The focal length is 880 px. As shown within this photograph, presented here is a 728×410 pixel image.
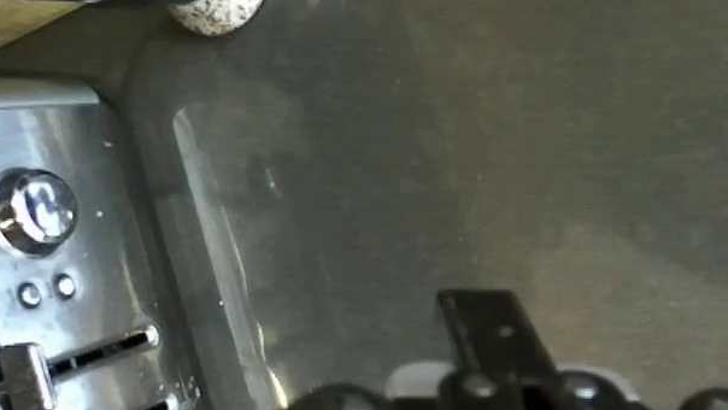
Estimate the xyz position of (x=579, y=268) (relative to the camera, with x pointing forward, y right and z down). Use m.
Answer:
(0.376, 0.090, 0.027)

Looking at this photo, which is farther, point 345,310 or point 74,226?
point 345,310

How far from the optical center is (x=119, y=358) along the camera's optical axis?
1.277 feet

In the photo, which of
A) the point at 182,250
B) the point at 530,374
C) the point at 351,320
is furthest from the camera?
the point at 182,250

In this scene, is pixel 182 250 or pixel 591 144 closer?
pixel 591 144

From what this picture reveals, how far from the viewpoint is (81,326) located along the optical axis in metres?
0.376

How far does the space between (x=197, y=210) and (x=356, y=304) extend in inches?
3.88

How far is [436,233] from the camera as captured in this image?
1.314ft

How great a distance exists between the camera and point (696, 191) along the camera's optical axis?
356 mm

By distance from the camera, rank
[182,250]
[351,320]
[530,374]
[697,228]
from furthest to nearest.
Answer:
[182,250]
[351,320]
[697,228]
[530,374]

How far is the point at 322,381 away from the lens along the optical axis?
1.410 ft

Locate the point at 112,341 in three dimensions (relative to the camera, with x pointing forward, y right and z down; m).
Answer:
(0.389, -0.113, 0.061)

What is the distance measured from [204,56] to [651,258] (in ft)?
0.761

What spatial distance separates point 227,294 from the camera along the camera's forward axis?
44.8 centimetres

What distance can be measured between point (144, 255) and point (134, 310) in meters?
0.031

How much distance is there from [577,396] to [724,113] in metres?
0.256

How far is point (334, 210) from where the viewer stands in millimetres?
420

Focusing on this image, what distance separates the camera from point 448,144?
39.4 cm

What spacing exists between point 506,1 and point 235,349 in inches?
8.40

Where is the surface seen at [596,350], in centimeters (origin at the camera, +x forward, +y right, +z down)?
(37.6, 9.8, 6.2)

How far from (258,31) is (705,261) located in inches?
8.88

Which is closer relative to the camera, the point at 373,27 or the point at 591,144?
the point at 591,144

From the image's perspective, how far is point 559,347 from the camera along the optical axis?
0.382 meters
